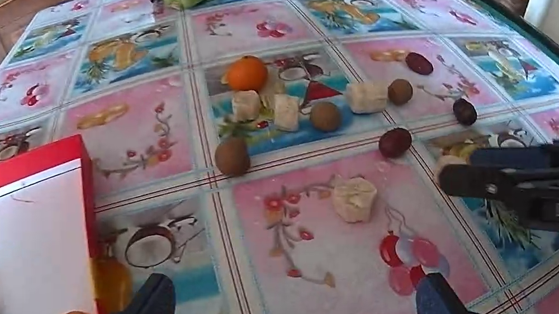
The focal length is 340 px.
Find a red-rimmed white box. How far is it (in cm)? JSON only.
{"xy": [17, 248], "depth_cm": 17.8}
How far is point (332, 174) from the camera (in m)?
0.229
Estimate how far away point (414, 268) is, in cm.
18.4
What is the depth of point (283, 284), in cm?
18.1
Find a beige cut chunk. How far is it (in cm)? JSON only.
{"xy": [352, 195], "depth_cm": 19.8}
